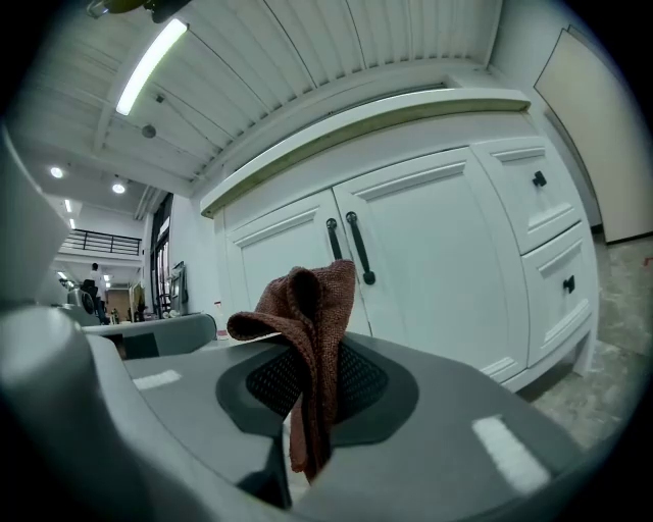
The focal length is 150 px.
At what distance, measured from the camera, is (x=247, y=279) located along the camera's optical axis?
32.7cm

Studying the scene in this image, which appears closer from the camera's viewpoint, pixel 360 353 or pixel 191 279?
pixel 360 353

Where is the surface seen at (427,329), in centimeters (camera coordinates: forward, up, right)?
(20.5, -11.7, 16.2)

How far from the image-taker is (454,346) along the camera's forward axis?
0.609ft

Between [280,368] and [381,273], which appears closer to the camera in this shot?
[280,368]

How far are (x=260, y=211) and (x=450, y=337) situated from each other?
0.441 metres

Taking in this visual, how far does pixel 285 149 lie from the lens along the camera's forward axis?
285 millimetres

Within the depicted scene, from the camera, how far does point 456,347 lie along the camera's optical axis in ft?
0.604

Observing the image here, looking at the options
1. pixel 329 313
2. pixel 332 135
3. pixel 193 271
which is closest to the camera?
pixel 329 313

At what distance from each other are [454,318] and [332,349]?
23.1 cm

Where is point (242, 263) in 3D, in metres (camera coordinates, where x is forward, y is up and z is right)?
(0.333, -0.017, -0.192)

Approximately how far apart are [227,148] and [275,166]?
2690 millimetres

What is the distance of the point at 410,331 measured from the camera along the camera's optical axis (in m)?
0.213

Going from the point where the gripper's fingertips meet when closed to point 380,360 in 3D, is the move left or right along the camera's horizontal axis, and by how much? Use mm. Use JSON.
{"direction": "right", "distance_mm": 33}

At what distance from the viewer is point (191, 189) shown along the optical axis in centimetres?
236.6

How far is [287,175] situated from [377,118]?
0.728ft

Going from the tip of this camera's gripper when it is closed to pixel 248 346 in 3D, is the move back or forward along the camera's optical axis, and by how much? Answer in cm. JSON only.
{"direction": "back", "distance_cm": 3.4}

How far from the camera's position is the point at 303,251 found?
29.1 cm

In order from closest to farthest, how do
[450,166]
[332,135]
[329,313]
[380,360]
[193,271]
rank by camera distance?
[380,360], [329,313], [450,166], [332,135], [193,271]

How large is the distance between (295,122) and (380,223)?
234.5cm

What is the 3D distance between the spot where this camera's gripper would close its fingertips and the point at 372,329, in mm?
165

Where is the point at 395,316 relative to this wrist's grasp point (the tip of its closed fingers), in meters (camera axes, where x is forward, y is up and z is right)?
(0.117, -0.043, 0.119)

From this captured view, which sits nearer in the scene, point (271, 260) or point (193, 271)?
point (271, 260)

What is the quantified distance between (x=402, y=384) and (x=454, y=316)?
237 mm

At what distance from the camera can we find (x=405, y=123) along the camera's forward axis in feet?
0.781

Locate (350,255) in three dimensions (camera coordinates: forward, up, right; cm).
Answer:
(25.7, 0.2, 4.3)

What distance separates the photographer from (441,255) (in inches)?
8.29
